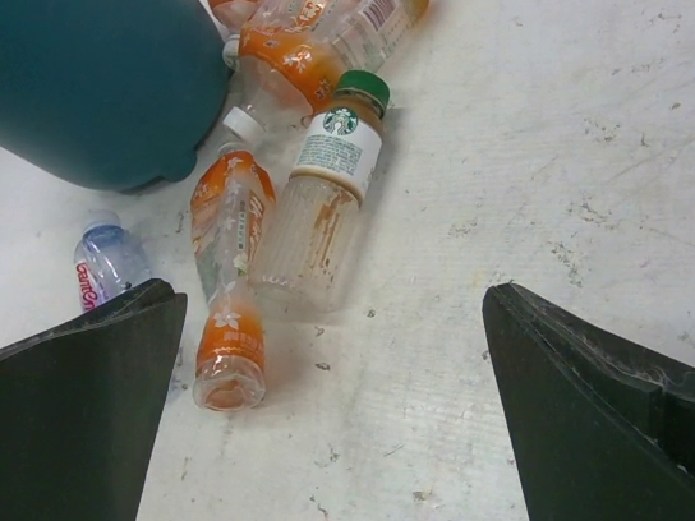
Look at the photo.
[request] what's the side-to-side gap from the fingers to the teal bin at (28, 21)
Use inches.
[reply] 7.7 in to the left.
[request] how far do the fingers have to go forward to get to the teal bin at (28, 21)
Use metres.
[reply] 0.241 m.
